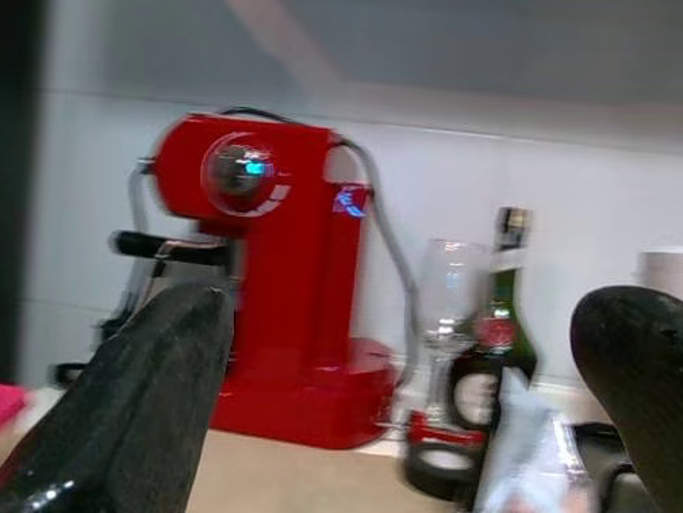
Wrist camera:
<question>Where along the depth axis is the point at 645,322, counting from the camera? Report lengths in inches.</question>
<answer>about 3.1 in</answer>
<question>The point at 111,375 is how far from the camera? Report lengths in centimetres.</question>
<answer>about 6.5 cm</answer>
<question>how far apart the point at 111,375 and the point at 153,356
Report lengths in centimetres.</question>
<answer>about 0.6 cm</answer>
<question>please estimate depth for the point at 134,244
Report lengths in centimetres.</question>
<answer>about 59.2 cm</answer>
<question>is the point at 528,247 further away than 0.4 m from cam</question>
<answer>yes</answer>
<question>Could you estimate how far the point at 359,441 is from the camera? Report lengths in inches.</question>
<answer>about 19.1 in</answer>
